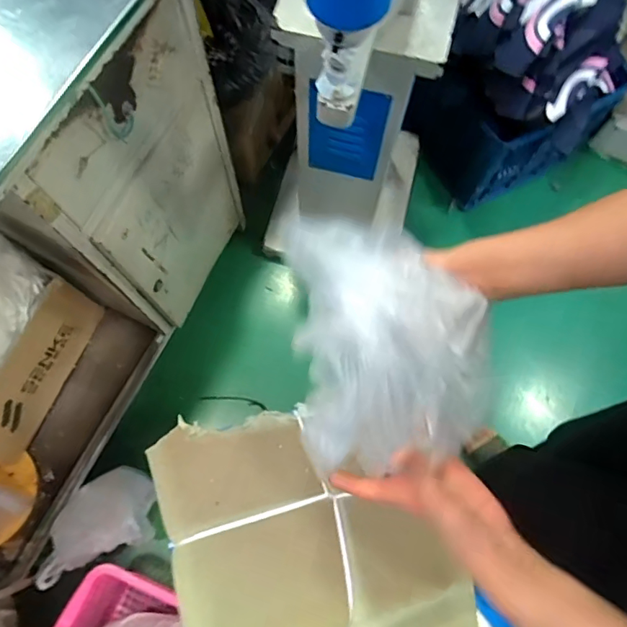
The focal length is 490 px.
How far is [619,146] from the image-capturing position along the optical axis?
55.37 inches

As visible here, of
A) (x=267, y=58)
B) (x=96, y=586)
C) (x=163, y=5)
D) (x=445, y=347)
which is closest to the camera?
(x=445, y=347)

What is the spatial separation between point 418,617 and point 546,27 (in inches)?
41.08

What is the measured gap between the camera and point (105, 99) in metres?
0.612

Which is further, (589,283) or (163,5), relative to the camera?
(163,5)

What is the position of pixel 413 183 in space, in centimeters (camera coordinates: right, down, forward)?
(26.6, -34.7, 130.1)

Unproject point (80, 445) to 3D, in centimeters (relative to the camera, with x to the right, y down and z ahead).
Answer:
(-51.7, 29.3, 108.2)

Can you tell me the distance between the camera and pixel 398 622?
577mm

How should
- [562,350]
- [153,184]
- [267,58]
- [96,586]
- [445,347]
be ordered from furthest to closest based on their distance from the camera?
[562,350] > [267,58] > [96,586] > [153,184] > [445,347]

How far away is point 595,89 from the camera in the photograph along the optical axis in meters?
1.129

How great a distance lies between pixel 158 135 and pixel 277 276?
1.960 ft

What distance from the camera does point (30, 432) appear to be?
42.56 inches

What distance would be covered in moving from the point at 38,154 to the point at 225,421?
736 millimetres

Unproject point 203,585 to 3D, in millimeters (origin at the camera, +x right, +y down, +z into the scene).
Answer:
(-131, 325, 582)

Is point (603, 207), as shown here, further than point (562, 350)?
No

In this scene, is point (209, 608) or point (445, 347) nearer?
point (445, 347)

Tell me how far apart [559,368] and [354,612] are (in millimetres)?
865

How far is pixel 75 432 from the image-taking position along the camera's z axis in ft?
3.591

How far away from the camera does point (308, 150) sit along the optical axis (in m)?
0.958

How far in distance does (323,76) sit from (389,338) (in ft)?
1.285

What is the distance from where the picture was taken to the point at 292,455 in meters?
0.621

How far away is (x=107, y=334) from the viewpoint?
113.7 cm

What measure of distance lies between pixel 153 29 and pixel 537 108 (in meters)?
0.811
